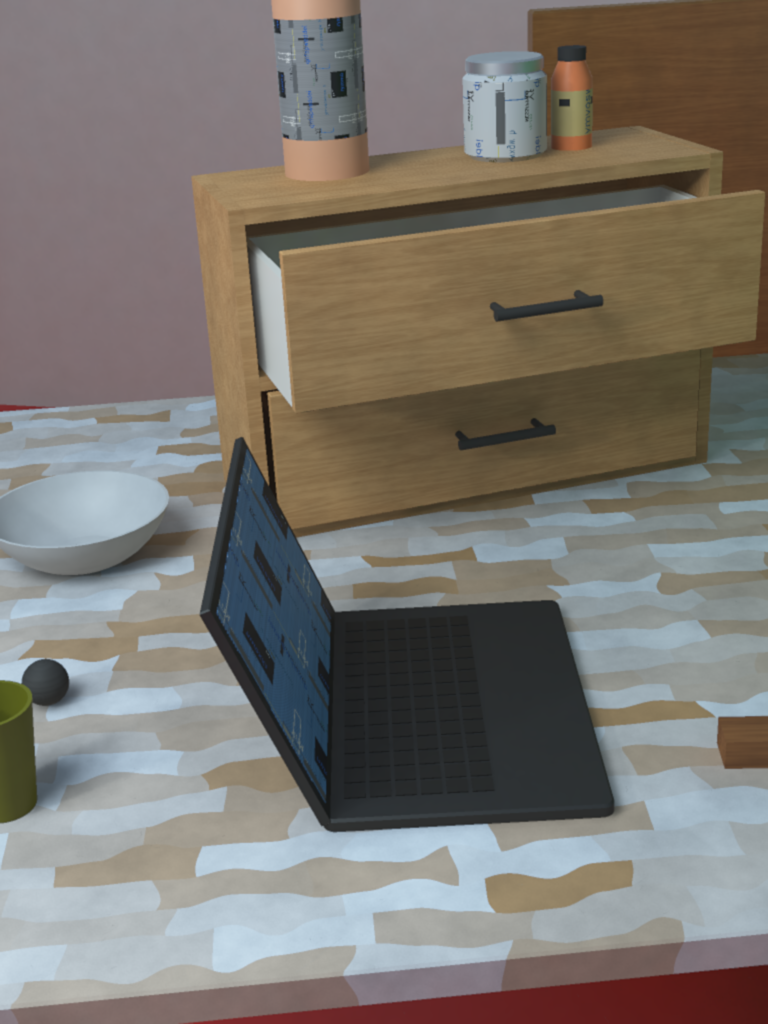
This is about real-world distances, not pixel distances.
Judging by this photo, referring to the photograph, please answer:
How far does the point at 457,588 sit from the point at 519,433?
0.198 meters

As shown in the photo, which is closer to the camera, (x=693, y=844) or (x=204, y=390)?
(x=693, y=844)

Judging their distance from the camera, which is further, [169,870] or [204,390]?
[204,390]

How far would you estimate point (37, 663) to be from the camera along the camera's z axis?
45.94 inches

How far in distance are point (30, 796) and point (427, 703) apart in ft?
1.048

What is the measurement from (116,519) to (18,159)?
9.945ft

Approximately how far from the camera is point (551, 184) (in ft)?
4.549

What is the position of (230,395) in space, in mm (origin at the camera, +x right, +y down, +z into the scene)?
(-162, -123, 1461)

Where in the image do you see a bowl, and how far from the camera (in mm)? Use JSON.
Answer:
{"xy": [80, 520], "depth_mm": 1489}

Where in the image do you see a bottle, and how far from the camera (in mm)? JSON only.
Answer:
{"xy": [571, 100], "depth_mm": 1458}

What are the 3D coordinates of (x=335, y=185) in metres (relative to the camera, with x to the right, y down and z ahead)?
(-0.048, -0.325, 1.378)

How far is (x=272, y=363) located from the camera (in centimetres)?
134.1

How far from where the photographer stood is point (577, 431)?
149.5 centimetres

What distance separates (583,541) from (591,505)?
0.088m

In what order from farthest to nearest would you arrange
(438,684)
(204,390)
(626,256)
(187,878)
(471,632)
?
(204,390) > (626,256) > (471,632) > (438,684) > (187,878)

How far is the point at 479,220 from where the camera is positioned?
1.454 metres

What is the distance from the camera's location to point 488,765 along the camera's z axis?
41.22 inches

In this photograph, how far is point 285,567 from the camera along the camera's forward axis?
1.165m

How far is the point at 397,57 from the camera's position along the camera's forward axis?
3.770 metres
